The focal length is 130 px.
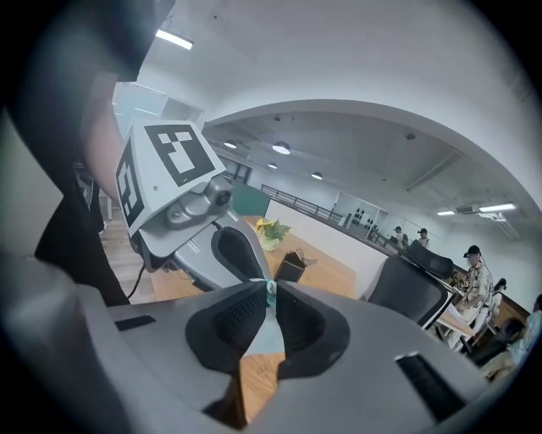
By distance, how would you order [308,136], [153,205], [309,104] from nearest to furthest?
1. [153,205]
2. [309,104]
3. [308,136]

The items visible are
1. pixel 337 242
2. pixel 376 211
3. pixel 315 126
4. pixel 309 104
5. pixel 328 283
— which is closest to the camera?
pixel 328 283

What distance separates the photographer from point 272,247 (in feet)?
2.34

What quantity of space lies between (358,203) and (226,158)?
602.9 cm

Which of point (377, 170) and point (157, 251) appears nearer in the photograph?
point (157, 251)

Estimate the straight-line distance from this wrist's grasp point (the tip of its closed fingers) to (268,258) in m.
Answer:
0.56

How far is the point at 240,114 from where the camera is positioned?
6.272 ft

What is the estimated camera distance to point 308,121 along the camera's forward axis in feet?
9.56

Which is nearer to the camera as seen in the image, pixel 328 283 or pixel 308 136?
pixel 328 283

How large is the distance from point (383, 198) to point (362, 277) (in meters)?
4.78

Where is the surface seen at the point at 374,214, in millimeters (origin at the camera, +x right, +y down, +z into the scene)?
(4125, -78, 4343)

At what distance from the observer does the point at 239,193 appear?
1583mm

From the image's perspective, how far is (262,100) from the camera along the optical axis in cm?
148.6

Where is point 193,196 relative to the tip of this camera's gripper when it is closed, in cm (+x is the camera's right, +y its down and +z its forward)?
(-7.1, -7.4, 0.9)

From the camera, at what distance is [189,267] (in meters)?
0.10

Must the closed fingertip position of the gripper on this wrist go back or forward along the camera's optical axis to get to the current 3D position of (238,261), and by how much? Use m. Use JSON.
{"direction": "forward", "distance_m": 0.040}

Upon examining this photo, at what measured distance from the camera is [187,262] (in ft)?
0.34

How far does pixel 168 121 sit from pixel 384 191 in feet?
18.81

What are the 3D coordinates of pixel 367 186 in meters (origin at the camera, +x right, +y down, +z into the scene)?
(3.619, -1.128, 4.113)

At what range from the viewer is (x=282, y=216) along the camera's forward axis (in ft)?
3.96

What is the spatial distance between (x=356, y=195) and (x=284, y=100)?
436.4 centimetres

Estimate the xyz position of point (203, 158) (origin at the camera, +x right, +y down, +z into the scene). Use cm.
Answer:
(-7.1, -6.0, 11.7)

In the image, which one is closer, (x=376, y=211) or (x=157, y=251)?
(x=157, y=251)

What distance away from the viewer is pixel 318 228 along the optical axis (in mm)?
1002

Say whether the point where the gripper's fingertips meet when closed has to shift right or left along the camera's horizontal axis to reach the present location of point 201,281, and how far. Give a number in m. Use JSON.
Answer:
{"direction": "left", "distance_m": 0.060}

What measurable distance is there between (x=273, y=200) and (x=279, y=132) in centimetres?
388.6

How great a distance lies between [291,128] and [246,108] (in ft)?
7.64
